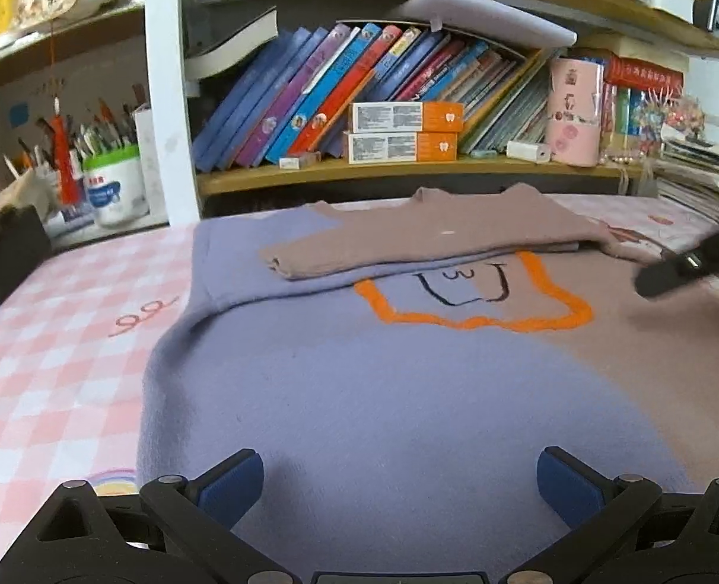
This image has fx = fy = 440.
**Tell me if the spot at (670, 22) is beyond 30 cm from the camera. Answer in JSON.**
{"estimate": true}

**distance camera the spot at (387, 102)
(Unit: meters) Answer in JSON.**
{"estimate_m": 0.522}

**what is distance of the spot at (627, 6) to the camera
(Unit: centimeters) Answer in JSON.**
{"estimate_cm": 48.4}

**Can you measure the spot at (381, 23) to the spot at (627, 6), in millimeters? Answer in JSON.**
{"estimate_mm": 382}

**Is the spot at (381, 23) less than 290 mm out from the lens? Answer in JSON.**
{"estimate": false}

